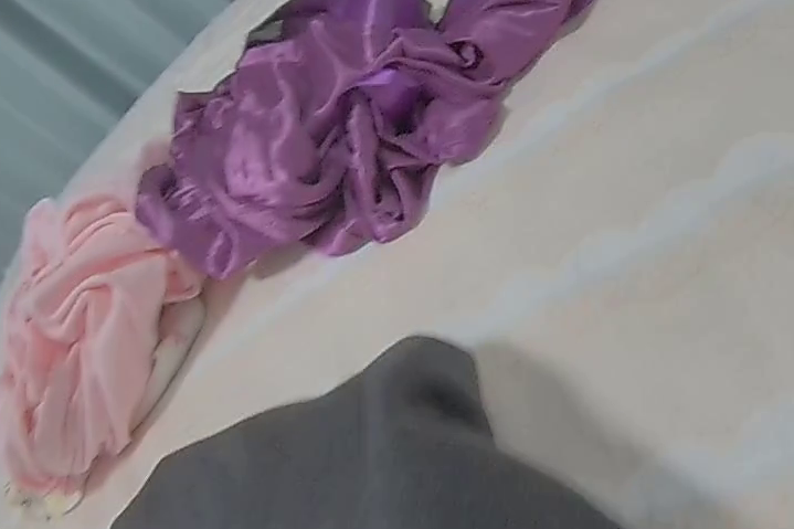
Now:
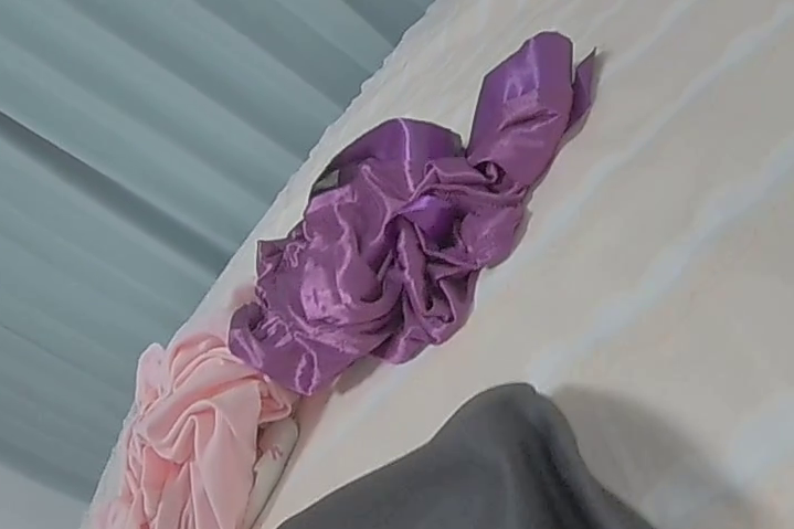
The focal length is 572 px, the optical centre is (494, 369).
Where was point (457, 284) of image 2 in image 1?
[413, 177]
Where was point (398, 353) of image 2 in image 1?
[332, 245]
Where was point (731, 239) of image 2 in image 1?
[758, 201]
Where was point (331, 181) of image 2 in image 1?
[272, 33]
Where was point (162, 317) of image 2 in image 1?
[62, 166]
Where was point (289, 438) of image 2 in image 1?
[195, 322]
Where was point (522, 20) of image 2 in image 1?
out of view
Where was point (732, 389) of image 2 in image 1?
[745, 376]
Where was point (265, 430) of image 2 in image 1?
[169, 311]
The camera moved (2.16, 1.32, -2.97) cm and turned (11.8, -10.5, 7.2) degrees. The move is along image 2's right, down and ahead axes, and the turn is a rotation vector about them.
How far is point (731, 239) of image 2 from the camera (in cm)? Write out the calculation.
Same point in image 1: (758, 201)
Lens distortion: too large to triangulate
Depth: about 17.2 cm
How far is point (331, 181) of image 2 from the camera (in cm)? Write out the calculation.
Same point in image 1: (272, 33)
Lens distortion: too large to triangulate
Depth: about 37.6 cm
